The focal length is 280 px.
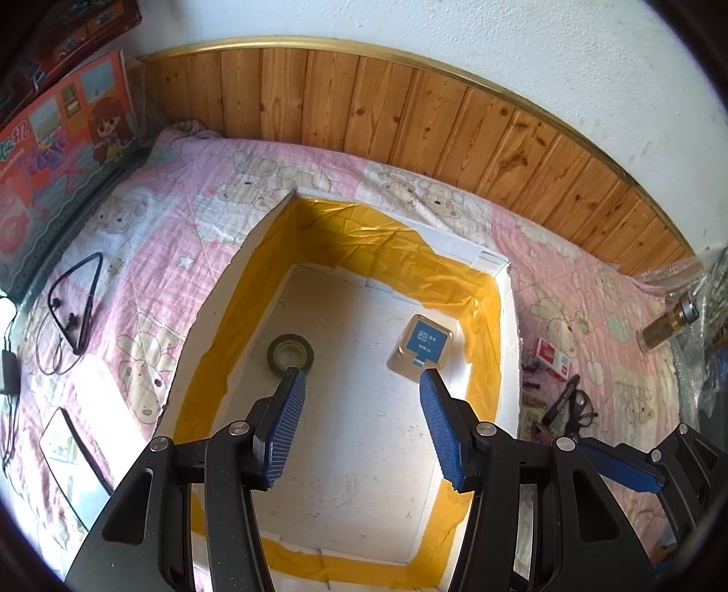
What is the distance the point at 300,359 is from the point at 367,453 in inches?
4.58

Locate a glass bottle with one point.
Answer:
(669, 323)

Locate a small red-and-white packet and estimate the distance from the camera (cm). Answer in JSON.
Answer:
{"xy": [552, 358], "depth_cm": 31.9}

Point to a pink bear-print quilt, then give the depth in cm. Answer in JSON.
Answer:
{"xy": [191, 227], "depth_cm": 34.8}

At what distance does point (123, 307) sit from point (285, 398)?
0.324 m

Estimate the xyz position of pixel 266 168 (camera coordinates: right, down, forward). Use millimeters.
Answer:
(-163, -233, 436)

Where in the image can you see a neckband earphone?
[75, 302]

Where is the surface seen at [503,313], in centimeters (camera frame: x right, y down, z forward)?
(12.8, 1.1, 22.6)

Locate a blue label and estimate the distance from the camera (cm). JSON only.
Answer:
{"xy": [420, 348], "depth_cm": 25.8}

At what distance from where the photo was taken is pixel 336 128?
45.4 cm

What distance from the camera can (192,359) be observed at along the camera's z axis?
167 millimetres

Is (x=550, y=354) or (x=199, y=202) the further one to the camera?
(x=199, y=202)

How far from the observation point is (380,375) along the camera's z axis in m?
0.289

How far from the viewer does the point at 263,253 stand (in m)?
0.240

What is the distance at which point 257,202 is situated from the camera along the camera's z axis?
15.51 inches

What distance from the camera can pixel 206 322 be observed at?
17.9cm

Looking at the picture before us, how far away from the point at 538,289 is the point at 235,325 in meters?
0.436

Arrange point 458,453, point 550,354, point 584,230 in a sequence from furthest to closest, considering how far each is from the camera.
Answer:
point 584,230, point 550,354, point 458,453

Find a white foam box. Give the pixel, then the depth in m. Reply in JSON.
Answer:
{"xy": [508, 318], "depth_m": 0.215}

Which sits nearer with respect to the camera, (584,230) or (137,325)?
(137,325)

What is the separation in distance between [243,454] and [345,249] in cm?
25.2

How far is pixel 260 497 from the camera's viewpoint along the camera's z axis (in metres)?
0.202

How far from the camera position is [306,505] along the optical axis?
0.207 m
